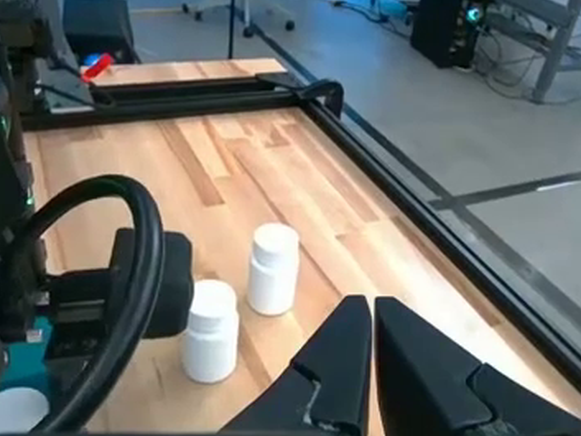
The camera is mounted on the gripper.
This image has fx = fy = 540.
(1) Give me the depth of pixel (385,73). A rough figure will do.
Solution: 334 centimeters
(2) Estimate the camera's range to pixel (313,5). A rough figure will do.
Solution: 433 centimeters
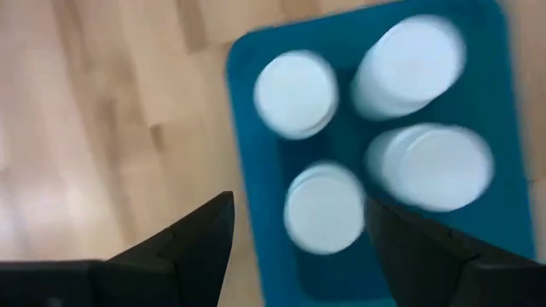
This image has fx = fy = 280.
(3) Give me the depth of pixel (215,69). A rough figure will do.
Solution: 21 centimeters
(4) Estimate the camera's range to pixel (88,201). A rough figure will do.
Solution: 23 centimeters
